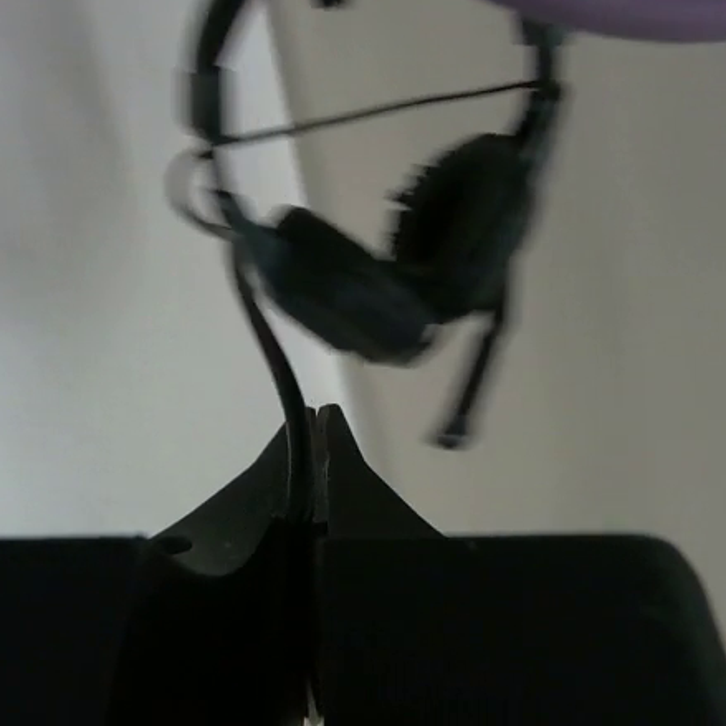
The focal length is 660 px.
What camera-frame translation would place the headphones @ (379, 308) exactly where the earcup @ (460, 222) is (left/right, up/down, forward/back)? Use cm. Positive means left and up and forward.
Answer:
(-3.6, +3.8, +0.9)
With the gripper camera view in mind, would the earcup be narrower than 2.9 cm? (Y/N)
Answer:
N
